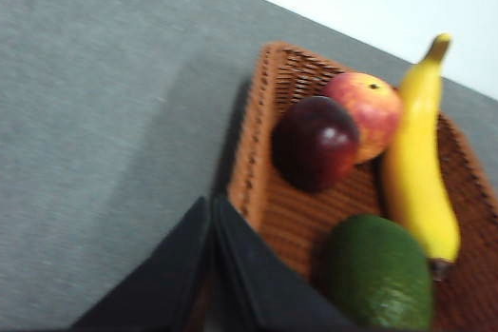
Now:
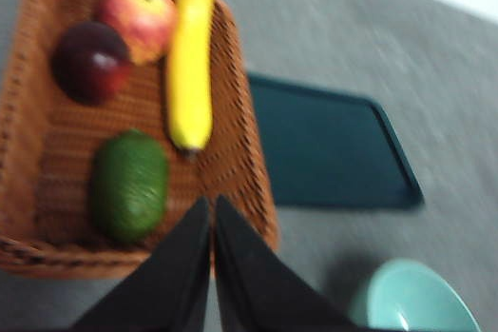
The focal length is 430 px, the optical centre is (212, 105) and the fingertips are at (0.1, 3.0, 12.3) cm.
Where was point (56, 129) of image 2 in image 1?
[269, 205]
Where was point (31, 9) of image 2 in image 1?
[265, 82]
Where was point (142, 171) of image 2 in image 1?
[403, 253]
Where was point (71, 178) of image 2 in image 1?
[286, 261]
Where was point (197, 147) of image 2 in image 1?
[446, 261]
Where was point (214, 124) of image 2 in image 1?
[461, 239]
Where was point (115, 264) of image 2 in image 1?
out of view
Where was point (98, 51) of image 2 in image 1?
[329, 124]
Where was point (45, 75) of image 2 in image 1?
[265, 148]
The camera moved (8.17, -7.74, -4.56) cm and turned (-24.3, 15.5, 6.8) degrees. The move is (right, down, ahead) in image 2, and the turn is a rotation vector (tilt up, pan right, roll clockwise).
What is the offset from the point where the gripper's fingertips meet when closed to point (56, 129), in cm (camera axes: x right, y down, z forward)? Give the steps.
Same point in image 1: (269, 205)
Lens distortion: small
Corrected for the turn = (269, 205) rotated by (24.3, -15.5, -6.8) degrees = (151, 19)
Shift in y = 19 − 129 = -110 px
Pixels from centre = 19 − 105 = -86 px
Depth = (focal length × move down − pixels from centre × move ahead) / shift = (430 × (-7.74) − (-86) × (-4.56)) / (-110) = (-3328.2 − 392.16) / (-110) = -3720.36 / (-110) = 33.8 cm
Right of the camera = (x − centre x) × depth / focal length = (56 − 212) × 33.8 / 430 = -12.3 cm
Down from the camera = (y − centre y) × depth / focal length = (129 − 105) × 33.8 / 430 = 1.9 cm
Offset = (right, down, depth) − fingertips = (-12.3, 1.9, 33.8) − (0.1, 3.0, 12.3) = (-12.4, -1.1, 21.5) cm
If I closed now, would that point be between the fingertips? no
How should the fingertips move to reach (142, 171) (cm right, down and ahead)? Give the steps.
Same point in image 1: (403, 253)
Lens distortion: small
Corrected for the turn = (403, 253) rotated by (24.3, -15.5, -6.8) degrees = (274, 46)
Shift in x = 274 − 142 = 132 px
Pixels from centre = 274 − 212 = 62 px
Depth = (focal length × move right − pixels from centre × move ahead) / shift = (430 × 8.17 − 62 × (-4.56)) / 132 = (3513.1 − (-282.72)) / 132 = 3795.82 / 132 = 28.8 cm
Right of the camera = (x − centre x) × depth / focal length = (142 − 212) × 28.8 / 430 = -4.7 cm
Down from the camera = (y − centre y) × depth / focal length = (171 − 105) × 28.8 / 430 = 4.4 cm
Offset = (right, down, depth) − fingertips = (-4.7, 4.4, 28.8) − (0.1, 3.0, 12.3) = (-4.8, 1.4, 16.5) cm
If I closed now, would that point be between the fingertips? no
